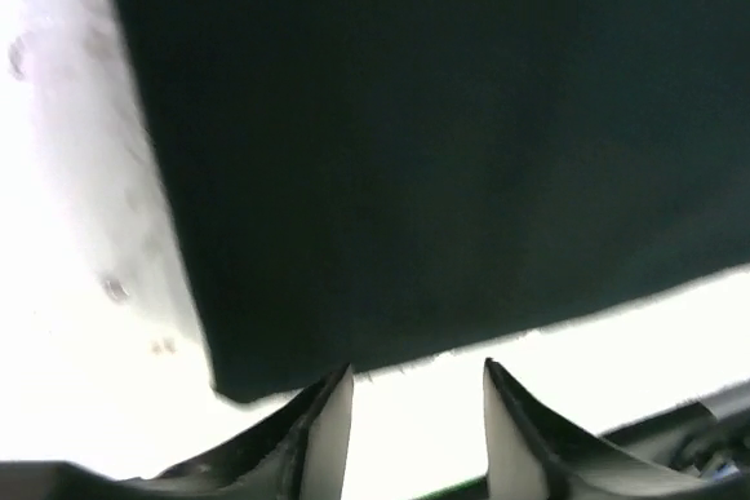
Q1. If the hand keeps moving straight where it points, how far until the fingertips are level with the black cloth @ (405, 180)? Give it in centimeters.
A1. 3.7 cm in the pointing direction.

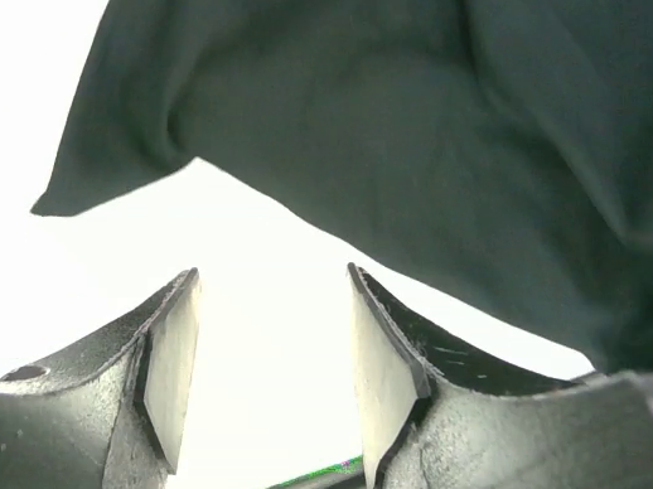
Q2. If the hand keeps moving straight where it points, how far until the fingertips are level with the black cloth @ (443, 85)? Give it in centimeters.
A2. 15.2 cm in the pointing direction.

